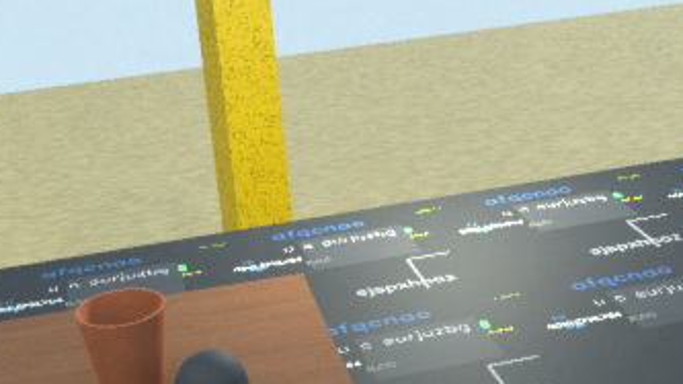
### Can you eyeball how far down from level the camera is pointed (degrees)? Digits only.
20

